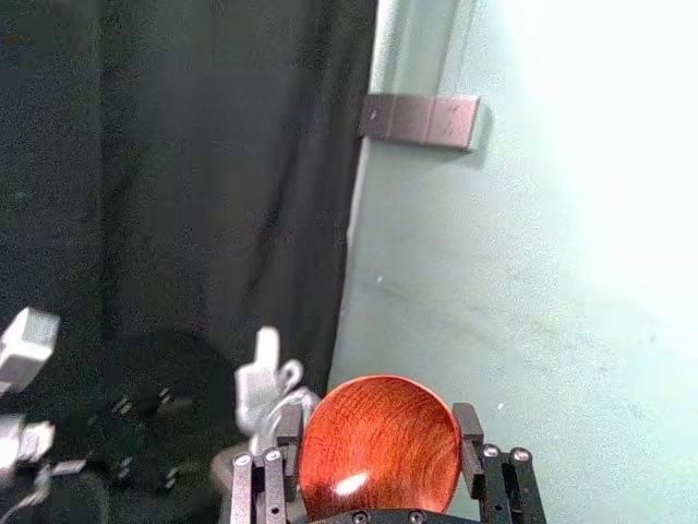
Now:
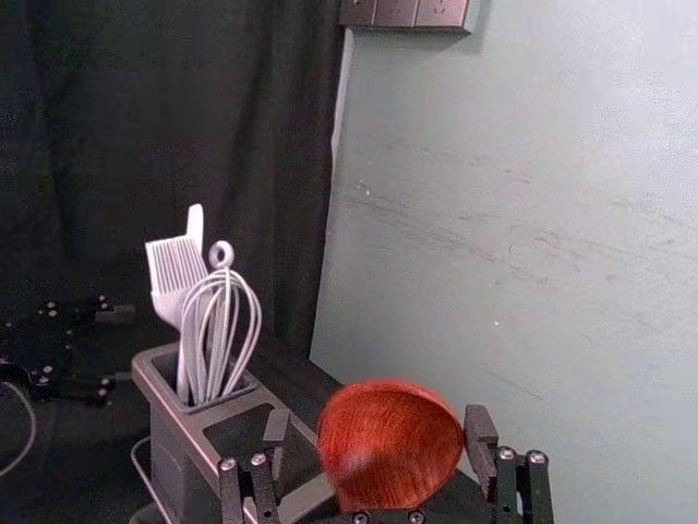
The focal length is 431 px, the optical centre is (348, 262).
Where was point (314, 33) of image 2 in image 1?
[336, 141]
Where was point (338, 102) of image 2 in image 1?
[355, 197]
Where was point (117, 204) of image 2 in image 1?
[154, 287]
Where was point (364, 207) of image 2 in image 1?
[377, 292]
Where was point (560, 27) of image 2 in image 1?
[549, 155]
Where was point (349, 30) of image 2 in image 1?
[366, 139]
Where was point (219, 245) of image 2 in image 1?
[289, 366]
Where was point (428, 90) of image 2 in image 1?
[436, 194]
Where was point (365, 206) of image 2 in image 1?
[378, 291]
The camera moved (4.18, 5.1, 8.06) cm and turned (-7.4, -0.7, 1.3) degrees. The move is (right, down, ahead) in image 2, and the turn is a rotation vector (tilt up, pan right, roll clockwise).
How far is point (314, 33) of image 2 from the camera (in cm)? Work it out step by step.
Same point in image 1: (336, 141)
Lens distortion: small
With the camera's turn undone = (336, 141) rotated by (7.4, 0.7, -1.3) degrees = (337, 79)
Disparity in y = 79 − 33 = 46 px
Pixels from centre = 79 − 262 = -183 px
Depth = (focal length × move down − pixels from centre × move ahead) / disparity = (431 × 5.1 − (-183) × 8.06) / 46 = (2198.1 − (-1474.98)) / 46 = 3673.08 / 46 = 79.8 cm
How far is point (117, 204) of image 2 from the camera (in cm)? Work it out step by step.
Same point in image 1: (154, 287)
Lens distortion: small
With the camera's turn undone = (154, 287) rotated by (7.4, 0.7, -1.3) degrees = (160, 236)
Disparity in x = 160 − 117 = 43 px
Pixels from centre = 160 − 348 = -188 px
Depth = (focal length × move right − pixels from centre × move ahead) / disparity = (431 × 4.18 − (-188) × 8.06) / 43 = (1801.58 − (-1515.28)) / 43 = 3316.86 / 43 = 77.1 cm
